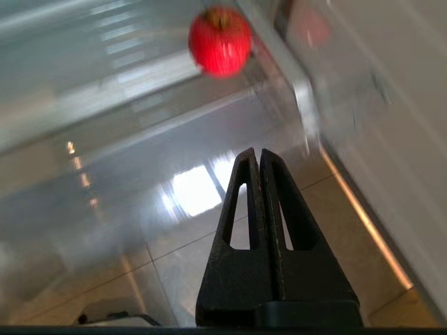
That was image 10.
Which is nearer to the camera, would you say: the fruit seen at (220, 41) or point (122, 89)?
the fruit seen at (220, 41)
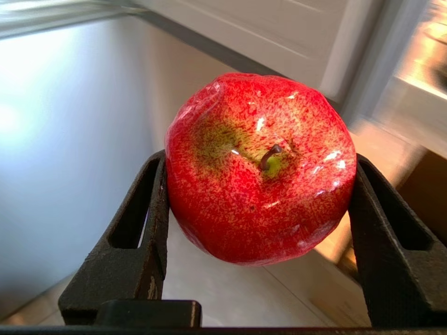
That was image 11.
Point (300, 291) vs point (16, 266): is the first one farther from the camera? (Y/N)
Y
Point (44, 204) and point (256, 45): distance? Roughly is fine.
about 687mm
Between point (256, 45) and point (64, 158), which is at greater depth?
point (64, 158)
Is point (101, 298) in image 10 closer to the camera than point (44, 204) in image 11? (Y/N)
N
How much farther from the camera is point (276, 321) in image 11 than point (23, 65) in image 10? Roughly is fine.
584mm
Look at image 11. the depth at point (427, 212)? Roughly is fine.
about 1124mm
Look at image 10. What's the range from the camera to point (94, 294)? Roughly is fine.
about 1076mm
